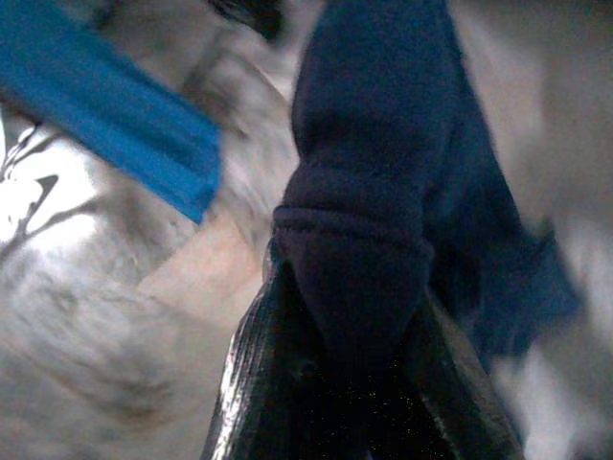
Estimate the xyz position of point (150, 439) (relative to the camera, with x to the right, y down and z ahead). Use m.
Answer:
(-0.343, 0.463, 0.853)

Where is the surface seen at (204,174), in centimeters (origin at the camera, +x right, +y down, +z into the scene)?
(-20.9, -11.3, 79.5)

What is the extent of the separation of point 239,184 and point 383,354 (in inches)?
37.63

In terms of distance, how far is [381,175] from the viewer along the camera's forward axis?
0.217 feet

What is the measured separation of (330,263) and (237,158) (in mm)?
997

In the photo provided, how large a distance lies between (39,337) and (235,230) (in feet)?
2.19

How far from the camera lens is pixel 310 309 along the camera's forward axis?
0.06 meters

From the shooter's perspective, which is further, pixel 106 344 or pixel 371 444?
pixel 106 344

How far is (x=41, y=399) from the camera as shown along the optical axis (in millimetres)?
1002

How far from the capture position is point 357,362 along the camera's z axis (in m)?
0.06

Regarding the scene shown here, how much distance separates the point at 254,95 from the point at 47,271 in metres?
0.82

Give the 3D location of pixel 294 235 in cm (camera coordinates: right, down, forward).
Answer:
(-0.2, 0.1, 6.7)

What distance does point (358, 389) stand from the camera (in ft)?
0.21

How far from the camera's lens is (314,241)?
0.06 m

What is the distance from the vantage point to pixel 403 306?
61 mm

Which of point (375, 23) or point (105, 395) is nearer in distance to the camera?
point (375, 23)

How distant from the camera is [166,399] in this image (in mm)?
868

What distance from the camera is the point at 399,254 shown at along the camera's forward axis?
6.0cm

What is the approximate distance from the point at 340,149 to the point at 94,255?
122.2cm

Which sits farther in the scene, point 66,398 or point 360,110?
point 66,398

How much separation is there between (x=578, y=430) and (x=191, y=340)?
0.74 meters
